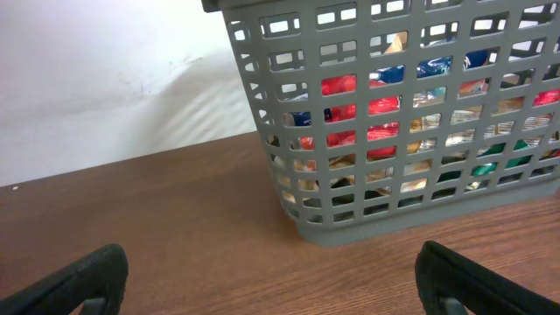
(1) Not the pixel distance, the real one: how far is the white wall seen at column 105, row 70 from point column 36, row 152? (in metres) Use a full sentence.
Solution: Taking depth into account, the white wall seen at column 105, row 70 and point column 36, row 152 are 0.228 metres apart.
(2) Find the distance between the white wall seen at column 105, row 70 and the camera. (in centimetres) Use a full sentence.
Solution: Measured from the camera, the white wall seen at column 105, row 70 is 51.5 centimetres away.
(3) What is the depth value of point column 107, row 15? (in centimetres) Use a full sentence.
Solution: From the viewpoint of this photo, point column 107, row 15 is 47.8 centimetres away.
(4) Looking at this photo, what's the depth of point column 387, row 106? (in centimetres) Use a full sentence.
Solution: The camera sees point column 387, row 106 at a depth of 22.0 centimetres.
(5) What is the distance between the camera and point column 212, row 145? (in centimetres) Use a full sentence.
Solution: Seen from the camera, point column 212, row 145 lies at a depth of 59.7 centimetres.
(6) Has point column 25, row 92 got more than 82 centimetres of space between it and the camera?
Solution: no
